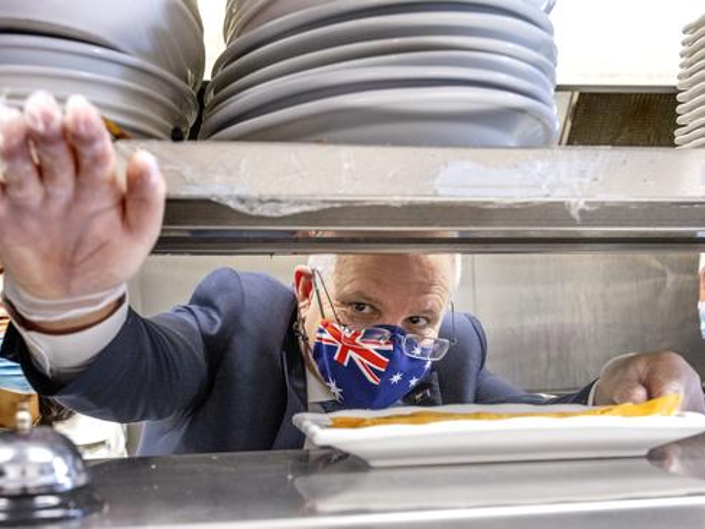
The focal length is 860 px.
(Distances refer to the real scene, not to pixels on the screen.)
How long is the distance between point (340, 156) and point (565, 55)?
147 cm

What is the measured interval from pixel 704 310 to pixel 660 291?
65 centimetres

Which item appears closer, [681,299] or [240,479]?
[240,479]

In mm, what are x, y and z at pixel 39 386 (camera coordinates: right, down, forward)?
(-336, 131, 928)

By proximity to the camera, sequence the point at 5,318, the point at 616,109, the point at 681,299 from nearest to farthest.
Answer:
the point at 616,109
the point at 5,318
the point at 681,299

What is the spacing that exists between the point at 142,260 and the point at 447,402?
1403 millimetres

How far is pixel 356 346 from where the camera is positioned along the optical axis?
5.09 feet

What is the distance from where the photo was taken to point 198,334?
5.62 feet

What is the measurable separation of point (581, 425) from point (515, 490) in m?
0.11

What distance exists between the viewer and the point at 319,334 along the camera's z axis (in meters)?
1.61

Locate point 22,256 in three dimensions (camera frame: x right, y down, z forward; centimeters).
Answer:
(-25, -1, 65)

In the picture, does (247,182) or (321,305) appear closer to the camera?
(247,182)

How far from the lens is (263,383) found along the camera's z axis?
176 centimetres

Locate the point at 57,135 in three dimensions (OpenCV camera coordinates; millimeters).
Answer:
(-192, -84, 560)

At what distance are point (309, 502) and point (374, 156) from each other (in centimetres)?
30

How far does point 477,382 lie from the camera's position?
6.99 feet

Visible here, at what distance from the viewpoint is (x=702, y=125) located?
1.07 meters

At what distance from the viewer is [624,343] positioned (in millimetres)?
3528

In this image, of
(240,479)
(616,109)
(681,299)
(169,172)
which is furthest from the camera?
(681,299)

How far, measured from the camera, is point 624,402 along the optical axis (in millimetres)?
1127

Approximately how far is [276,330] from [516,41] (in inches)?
46.2

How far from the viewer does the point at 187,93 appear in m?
0.80

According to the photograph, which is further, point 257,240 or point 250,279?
point 250,279
